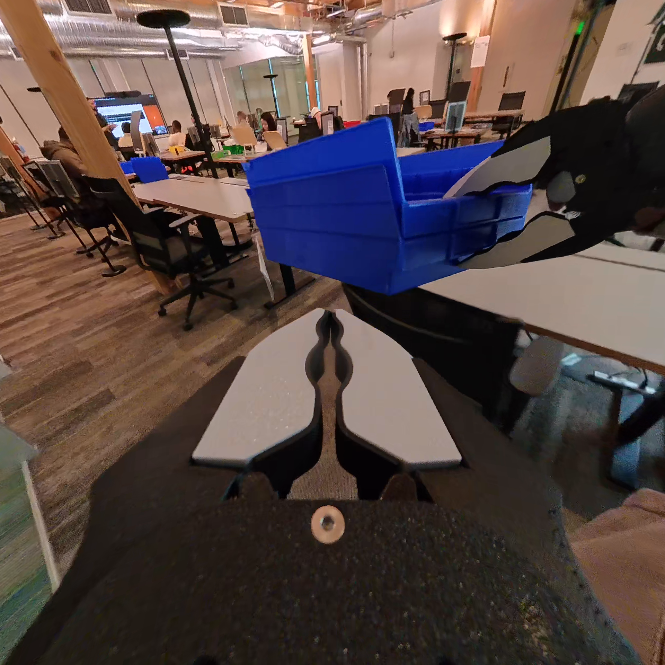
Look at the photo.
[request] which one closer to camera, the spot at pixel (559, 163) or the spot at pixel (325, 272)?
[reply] The spot at pixel (559, 163) is the nearer one.
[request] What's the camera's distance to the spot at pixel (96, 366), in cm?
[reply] 200.9 cm.
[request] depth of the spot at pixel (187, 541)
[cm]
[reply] Somewhere near 4.7 cm.
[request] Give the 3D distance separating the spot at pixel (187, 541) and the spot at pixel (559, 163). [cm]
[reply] Close to 30.8 cm.
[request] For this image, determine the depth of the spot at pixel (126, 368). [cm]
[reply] The depth is 196.0 cm.
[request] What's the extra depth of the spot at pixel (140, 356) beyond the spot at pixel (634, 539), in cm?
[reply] The spot at pixel (140, 356) is 182.6 cm farther back.
